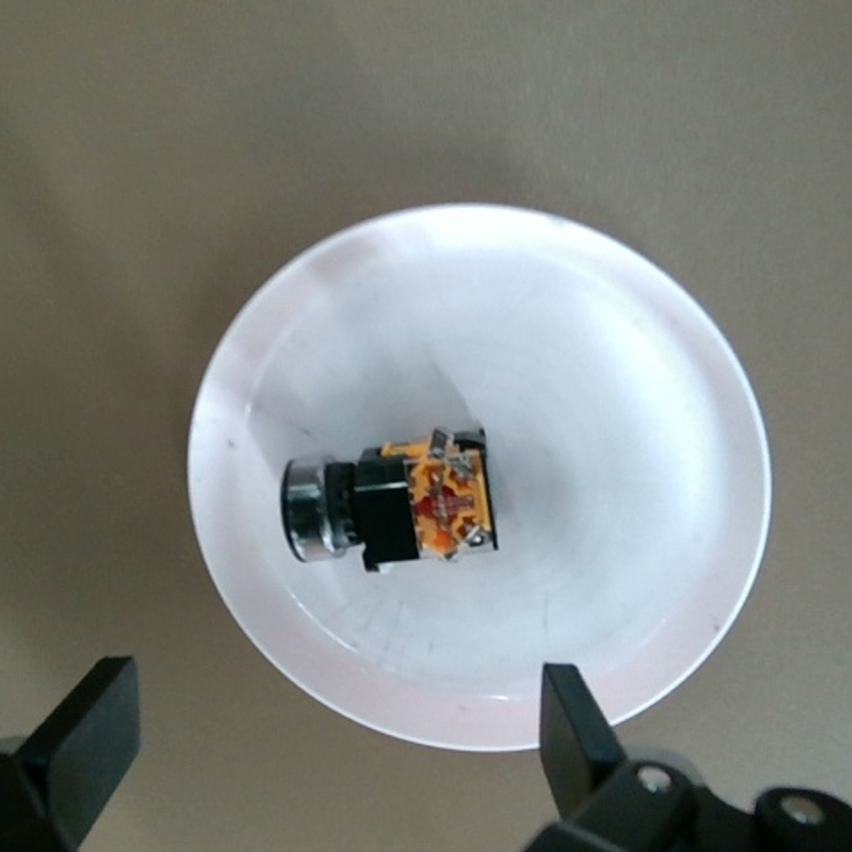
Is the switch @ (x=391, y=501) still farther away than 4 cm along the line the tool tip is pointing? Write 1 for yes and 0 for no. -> 1
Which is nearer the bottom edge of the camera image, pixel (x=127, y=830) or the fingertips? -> pixel (x=127, y=830)
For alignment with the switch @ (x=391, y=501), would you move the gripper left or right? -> right
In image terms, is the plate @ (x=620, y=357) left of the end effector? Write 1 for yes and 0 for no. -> 0
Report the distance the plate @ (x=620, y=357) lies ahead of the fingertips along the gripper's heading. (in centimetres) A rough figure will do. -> 6 cm
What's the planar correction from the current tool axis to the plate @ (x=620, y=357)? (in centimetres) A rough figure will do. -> 8 cm right; 8 cm up
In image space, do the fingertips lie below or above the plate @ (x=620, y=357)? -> below
